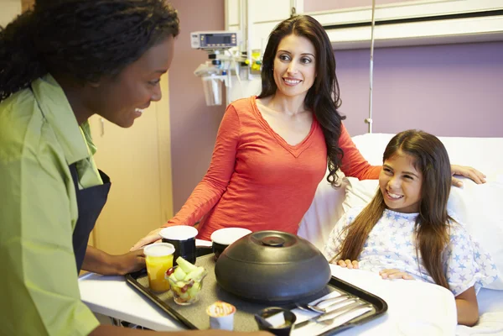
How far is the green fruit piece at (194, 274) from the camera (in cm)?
88.7
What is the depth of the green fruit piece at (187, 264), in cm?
92.3
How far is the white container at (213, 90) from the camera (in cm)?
245.9
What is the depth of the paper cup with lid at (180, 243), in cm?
105.8
